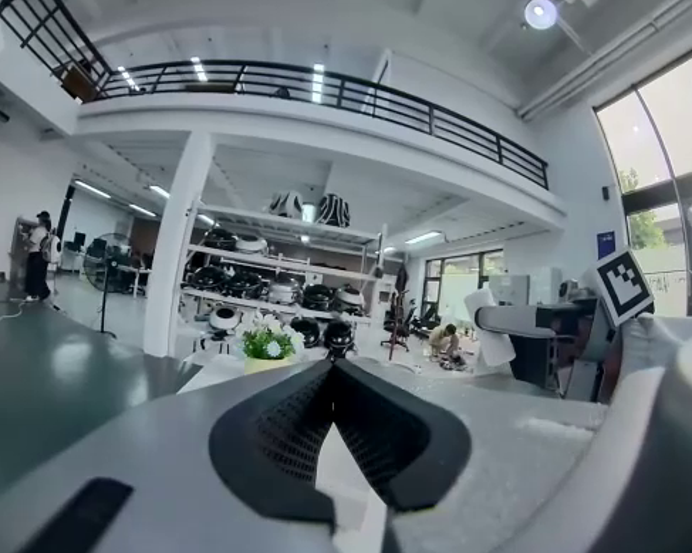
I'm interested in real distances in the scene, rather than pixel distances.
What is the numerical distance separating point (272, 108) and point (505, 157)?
11.112 feet

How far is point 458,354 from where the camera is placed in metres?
4.32

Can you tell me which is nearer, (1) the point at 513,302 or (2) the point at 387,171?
(2) the point at 387,171

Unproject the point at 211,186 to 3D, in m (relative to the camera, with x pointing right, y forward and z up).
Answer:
(-2.481, 3.310, 1.607)

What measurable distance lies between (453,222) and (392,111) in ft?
8.61

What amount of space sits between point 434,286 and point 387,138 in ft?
15.99

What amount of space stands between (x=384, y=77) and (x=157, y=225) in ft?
23.55

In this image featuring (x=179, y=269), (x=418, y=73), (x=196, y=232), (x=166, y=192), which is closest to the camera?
(x=179, y=269)

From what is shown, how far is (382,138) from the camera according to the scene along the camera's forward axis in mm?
1993

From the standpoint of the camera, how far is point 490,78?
2.60 metres

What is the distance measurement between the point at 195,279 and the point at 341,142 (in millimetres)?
1983

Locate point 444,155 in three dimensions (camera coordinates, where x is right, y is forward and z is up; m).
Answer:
(1.128, 2.094, 1.335)

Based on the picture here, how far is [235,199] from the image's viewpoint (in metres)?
4.00

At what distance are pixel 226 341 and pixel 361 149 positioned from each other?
7.599 feet

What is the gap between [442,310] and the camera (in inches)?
228.25

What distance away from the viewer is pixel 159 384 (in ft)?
4.18

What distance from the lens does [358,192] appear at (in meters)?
3.27

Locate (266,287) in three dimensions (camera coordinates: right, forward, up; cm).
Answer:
(-82.3, 215.5, -12.8)

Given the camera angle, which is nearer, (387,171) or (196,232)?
(387,171)

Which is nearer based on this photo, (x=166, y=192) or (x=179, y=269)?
(x=179, y=269)

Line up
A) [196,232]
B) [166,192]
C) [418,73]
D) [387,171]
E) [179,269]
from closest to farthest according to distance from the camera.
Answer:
[179,269]
[387,171]
[418,73]
[166,192]
[196,232]

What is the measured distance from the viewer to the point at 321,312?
81.49 inches

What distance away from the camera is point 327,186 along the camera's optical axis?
3.06 m
